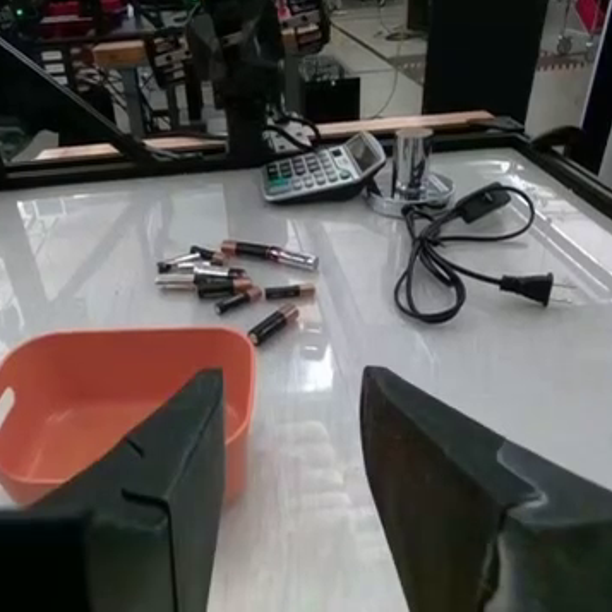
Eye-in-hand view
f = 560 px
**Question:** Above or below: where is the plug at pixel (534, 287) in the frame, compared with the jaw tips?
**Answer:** above

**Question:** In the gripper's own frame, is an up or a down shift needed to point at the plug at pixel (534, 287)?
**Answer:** down

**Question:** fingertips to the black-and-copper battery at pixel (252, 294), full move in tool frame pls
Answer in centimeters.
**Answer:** 0.7 cm left; 10.2 cm down; 34.8 cm forward

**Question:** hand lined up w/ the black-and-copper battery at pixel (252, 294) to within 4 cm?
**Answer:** no

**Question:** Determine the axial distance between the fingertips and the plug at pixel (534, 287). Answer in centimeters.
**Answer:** about 31.2 cm

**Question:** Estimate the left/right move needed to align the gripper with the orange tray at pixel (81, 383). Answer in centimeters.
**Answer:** 12.1 cm left

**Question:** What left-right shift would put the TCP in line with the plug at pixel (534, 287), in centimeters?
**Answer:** 20.9 cm right

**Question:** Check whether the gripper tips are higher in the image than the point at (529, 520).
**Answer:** yes

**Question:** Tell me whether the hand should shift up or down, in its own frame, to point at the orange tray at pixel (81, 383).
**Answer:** down

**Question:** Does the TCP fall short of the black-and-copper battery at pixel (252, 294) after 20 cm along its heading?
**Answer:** yes

